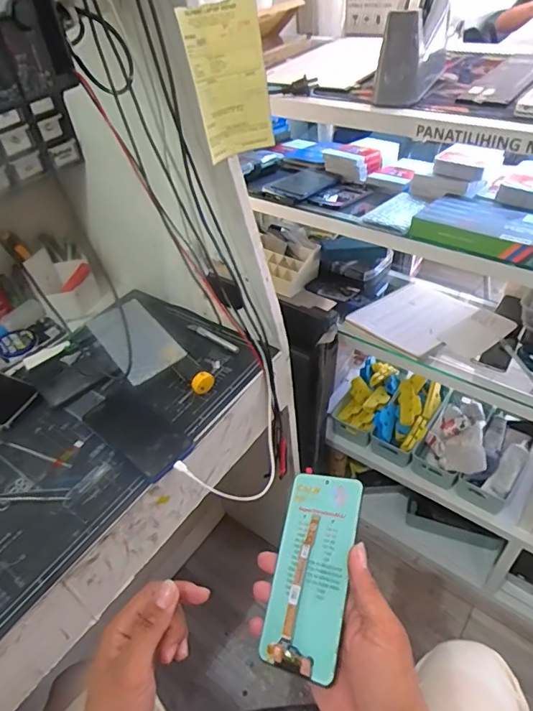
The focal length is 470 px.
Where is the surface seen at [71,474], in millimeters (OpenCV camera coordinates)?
(-236, 144, 570)

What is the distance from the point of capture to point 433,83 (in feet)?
2.25

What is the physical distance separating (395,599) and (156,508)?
0.83 m

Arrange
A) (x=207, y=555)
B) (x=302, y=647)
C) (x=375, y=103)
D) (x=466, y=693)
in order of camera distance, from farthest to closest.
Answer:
(x=207, y=555) → (x=375, y=103) → (x=466, y=693) → (x=302, y=647)

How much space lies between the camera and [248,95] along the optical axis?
1.738ft

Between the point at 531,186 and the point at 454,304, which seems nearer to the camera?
the point at 531,186

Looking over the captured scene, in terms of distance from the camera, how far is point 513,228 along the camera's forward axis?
0.71 m

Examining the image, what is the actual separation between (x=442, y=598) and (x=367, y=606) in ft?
3.03

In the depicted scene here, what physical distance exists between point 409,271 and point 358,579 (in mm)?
1282

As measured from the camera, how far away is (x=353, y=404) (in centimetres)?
115.7

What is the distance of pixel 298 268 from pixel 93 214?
18.28 inches

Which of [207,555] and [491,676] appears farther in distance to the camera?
[207,555]

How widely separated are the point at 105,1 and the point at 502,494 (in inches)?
40.68

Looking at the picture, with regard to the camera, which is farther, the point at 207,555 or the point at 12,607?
the point at 207,555

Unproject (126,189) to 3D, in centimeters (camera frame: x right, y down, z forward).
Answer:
(-24.7, -29.2, 82.6)

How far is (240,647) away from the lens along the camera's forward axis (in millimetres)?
1076

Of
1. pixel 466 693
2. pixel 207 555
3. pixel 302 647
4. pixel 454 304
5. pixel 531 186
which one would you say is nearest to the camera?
pixel 302 647

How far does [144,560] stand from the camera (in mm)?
592

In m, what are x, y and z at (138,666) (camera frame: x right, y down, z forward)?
(-0.093, 0.227, 0.343)

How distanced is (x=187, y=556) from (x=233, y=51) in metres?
1.08

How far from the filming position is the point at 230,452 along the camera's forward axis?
0.69 metres

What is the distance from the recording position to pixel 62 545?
19.84 inches

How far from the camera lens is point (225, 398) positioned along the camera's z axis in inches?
25.70
